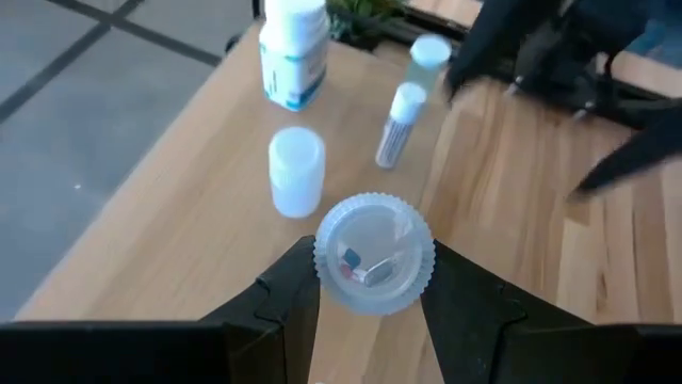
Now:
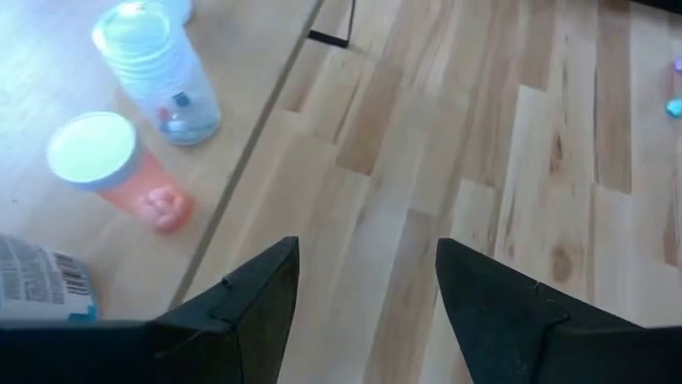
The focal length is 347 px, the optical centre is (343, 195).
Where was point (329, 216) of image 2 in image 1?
[395, 343]
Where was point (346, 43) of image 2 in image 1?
hidden
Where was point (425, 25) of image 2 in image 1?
[479, 151]
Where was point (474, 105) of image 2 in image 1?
[525, 235]
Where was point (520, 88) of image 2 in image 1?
[565, 220]
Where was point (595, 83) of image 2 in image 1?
[633, 219]
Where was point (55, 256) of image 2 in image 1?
out of view
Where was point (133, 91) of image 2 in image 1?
hidden
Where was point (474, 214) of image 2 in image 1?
hidden
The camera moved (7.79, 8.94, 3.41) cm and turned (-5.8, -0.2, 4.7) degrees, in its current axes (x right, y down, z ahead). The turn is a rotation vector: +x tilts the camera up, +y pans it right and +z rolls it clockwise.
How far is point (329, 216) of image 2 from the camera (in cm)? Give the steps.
Same point in image 1: (395, 343)
Lens distortion: small
Without the rotation = (395, 343) rotated by (5.8, 0.2, -4.7) degrees = (404, 299)
Disparity in y = 299 - 216 = 83 px
Pixels from centre = 299 - 195 = 104 px
Depth = (focal length · move down - pixels from centre · move ahead) / disparity = (347 · 8.94 - 104 · 3.41) / 83 = (3102.18 - 354.64) / 83 = 2747.54 / 83 = 33.1 cm
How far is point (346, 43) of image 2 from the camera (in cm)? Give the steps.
Same point in image 1: hidden, so can't triangulate
Estimated depth ≈ 40.8 cm
